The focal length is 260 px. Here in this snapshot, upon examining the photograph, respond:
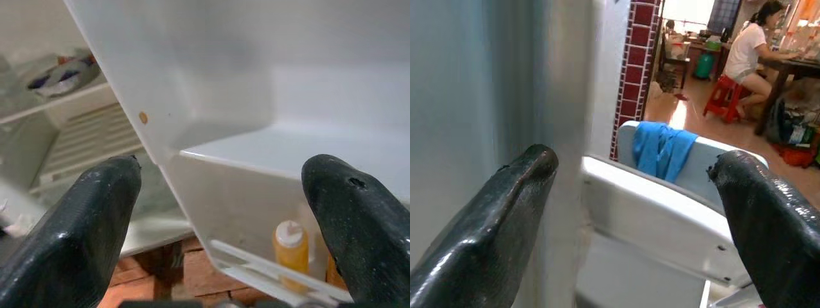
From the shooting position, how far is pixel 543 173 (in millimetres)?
88

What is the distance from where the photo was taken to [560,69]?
0.353ft

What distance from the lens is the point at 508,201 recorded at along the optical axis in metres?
0.065

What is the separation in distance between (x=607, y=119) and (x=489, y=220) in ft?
2.629

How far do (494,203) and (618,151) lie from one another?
673 millimetres

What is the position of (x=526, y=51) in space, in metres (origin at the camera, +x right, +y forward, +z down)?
(-0.033, 0.097, -0.038)

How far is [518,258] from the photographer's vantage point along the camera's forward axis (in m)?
0.071

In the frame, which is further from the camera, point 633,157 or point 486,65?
point 633,157

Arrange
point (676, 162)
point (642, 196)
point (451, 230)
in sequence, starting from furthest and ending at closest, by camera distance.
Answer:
point (676, 162)
point (642, 196)
point (451, 230)

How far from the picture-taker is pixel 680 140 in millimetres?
641

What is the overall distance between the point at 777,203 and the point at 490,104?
0.105 meters

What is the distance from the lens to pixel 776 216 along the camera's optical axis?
6.5cm

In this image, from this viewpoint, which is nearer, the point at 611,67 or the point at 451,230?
the point at 451,230

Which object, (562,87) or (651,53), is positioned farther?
(651,53)

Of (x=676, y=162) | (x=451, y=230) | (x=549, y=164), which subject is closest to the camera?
(x=451, y=230)

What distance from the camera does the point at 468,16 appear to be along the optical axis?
3.53 inches

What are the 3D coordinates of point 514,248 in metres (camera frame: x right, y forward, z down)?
(-0.026, 0.068, 0.026)

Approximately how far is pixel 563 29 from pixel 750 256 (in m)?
0.103

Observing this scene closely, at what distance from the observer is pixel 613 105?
826 mm

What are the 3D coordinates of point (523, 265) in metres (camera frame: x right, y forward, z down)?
(-0.027, 0.076, 0.034)

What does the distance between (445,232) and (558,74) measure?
0.072 metres

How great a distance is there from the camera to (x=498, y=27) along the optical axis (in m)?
0.091

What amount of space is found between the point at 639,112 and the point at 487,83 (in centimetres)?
71.9
